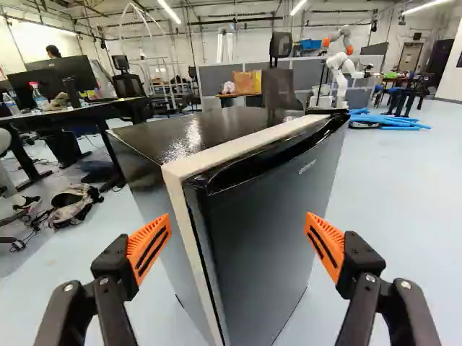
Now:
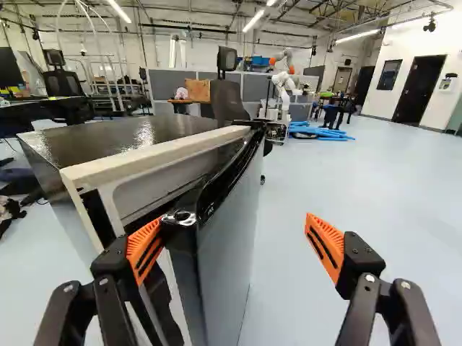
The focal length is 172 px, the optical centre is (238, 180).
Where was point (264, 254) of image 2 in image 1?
hidden
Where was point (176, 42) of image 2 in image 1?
[223, 36]
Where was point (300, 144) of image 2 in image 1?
[359, 135]
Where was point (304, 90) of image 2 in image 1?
[366, 72]
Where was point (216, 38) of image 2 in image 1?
[261, 27]
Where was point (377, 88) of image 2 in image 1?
[457, 65]
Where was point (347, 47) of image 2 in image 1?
[416, 19]
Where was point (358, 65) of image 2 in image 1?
[431, 38]
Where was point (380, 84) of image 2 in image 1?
[460, 61]
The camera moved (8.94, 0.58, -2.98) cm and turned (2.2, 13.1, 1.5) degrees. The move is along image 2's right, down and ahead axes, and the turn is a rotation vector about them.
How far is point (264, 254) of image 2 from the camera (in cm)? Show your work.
Same point in image 1: hidden, so can't triangulate
Estimated depth ≈ 104.7 cm
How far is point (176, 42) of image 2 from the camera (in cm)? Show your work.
Same point in image 1: (223, 36)
Lens distortion: small
Without the rotation = (223, 36) rotated by (-2.2, -13.1, -1.5) degrees = (179, 41)
Parallax in x = 179 − 176 = 3 px, too small to triangulate
Estimated depth ≈ 346.5 cm
